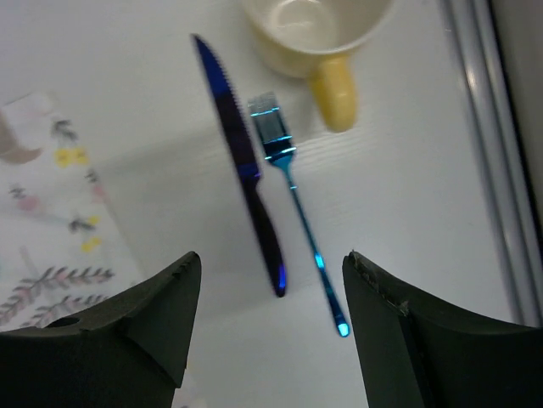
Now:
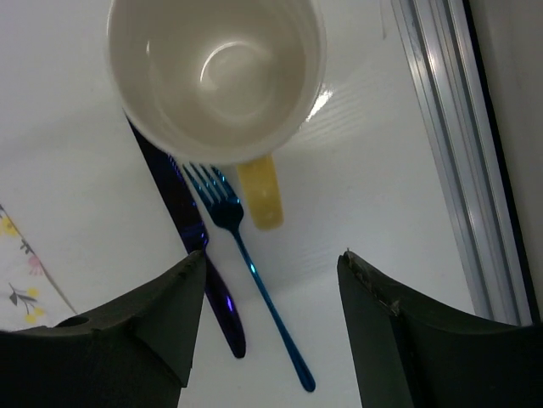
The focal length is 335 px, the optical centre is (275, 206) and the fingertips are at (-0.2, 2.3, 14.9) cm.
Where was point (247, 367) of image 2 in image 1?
[287, 305]
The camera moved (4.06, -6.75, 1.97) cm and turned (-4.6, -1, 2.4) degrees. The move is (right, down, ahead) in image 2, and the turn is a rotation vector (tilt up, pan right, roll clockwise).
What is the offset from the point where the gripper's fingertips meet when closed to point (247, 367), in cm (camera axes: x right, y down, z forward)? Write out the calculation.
Match in image 1: (287, 305)
Lens distortion: small
With the camera's turn undone = (287, 305) rotated by (4.6, 1, -2.4) degrees = (296, 276)
Disparity in y = 276 - 367 = -91 px
Pixels from centre = 276 - 206 = 70 px
Depth = (focal length * move down - pixels from centre * move ahead) / disparity = (335 * (-6.75) - 70 * 1.97) / (-91) = (-2261.25 - 137.9) / (-91) = -2399.15 / (-91) = 26.4 cm
Right of the camera = (x - centre x) * depth / focal length = (247 - 275) * 26.4 / 335 = -2.2 cm
Down from the camera = (y - centre y) * depth / focal length = (367 - 206) * 26.4 / 335 = 12.7 cm
Offset = (right, down, depth) - fingertips = (-2.2, 12.7, 26.4) - (-0.2, 2.3, 14.9) = (-2.0, 10.4, 11.5) cm
If I closed now, would that point be between the fingertips? no
